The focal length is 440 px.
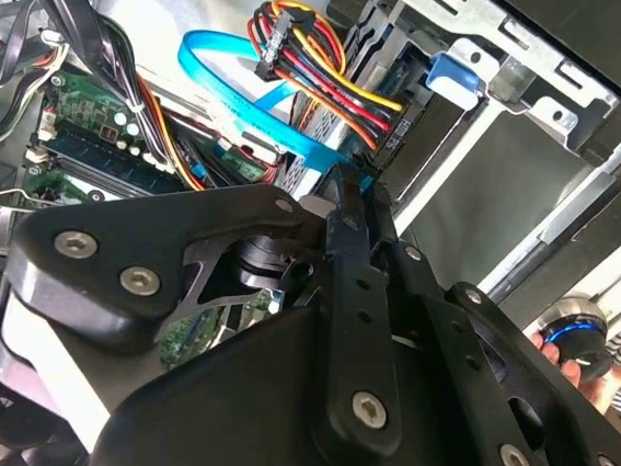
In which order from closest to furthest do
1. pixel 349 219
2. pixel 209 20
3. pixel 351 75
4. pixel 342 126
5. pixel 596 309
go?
pixel 349 219, pixel 342 126, pixel 351 75, pixel 209 20, pixel 596 309

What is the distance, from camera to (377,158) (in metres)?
0.154

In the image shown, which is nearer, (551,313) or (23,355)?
(23,355)

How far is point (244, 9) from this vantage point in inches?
10.45

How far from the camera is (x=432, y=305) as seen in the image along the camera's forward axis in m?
0.097

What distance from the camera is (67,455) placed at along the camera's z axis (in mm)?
316

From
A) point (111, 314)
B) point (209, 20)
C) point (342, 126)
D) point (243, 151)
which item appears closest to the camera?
point (111, 314)

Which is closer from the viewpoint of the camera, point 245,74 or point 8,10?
point 8,10

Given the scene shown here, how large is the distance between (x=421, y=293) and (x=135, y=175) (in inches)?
9.44

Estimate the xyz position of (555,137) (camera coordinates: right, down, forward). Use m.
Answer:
(0.089, -0.035, 0.153)

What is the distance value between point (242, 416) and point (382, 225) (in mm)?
84

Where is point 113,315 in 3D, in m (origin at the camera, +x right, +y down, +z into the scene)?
(-0.029, 0.012, 0.066)

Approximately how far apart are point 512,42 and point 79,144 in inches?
10.39

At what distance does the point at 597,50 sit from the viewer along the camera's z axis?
4.45 inches

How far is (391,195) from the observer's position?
164mm

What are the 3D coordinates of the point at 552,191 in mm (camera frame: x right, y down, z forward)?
(94, -16, 165)

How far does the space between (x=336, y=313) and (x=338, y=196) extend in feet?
0.185

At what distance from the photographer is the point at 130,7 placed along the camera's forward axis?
0.267 metres

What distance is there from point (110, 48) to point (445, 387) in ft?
0.680

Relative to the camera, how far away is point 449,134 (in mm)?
149

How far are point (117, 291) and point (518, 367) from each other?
0.088 m

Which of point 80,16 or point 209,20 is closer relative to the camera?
point 80,16

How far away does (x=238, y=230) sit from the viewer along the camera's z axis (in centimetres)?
9.7
